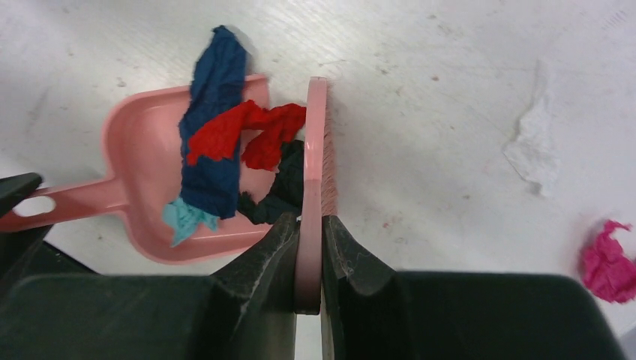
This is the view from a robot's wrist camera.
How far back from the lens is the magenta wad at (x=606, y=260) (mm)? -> roughly 284 millimetres
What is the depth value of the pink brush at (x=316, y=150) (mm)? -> roughly 146 millimetres
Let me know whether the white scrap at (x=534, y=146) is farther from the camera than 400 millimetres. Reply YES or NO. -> NO
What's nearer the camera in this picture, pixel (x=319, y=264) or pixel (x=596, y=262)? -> pixel (x=319, y=264)
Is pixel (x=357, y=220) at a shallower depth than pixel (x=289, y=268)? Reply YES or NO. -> NO
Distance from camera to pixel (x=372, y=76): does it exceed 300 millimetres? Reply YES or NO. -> NO
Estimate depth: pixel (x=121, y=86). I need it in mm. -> roughly 269 millimetres
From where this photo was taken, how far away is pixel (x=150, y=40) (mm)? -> roughly 257 millimetres
